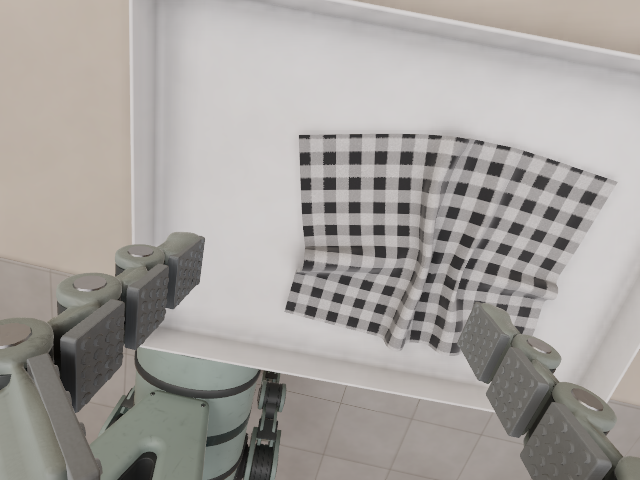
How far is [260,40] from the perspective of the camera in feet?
1.128

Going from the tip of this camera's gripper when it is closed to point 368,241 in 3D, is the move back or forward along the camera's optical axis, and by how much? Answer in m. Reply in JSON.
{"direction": "forward", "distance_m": 0.256}

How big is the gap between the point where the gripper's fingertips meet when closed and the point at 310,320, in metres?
0.314

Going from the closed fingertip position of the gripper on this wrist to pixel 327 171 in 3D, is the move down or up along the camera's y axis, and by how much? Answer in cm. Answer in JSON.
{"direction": "up", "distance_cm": 9.8}

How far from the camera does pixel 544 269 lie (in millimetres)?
403

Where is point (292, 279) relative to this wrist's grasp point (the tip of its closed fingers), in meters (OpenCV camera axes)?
(-0.041, 0.028, 0.283)

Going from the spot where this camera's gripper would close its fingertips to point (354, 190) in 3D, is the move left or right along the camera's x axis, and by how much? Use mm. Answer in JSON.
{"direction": "right", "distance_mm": 32}

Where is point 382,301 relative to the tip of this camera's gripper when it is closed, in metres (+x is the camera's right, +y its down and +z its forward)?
(0.072, 0.055, 0.282)

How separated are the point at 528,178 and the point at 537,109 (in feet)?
0.230

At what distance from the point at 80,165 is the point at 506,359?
46.5 centimetres

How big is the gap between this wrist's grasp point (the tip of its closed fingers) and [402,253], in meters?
0.272

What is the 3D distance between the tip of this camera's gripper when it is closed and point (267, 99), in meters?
0.281

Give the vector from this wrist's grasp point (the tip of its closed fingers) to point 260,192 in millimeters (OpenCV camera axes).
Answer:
(-76, -77, 248)

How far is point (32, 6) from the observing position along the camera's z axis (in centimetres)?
34.9

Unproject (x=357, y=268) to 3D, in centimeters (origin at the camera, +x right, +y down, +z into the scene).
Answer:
(4.4, 3.3, 40.1)

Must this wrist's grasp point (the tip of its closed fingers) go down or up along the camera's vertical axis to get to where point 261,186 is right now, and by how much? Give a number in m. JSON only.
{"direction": "up", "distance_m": 0.084}

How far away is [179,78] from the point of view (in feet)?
1.181

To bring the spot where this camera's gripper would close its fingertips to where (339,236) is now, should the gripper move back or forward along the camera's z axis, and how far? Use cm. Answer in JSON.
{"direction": "forward", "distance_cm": 25.6}

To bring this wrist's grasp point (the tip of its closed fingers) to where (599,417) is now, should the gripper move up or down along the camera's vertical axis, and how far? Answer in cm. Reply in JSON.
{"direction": "down", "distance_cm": 2.5}

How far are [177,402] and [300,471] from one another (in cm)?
120.2
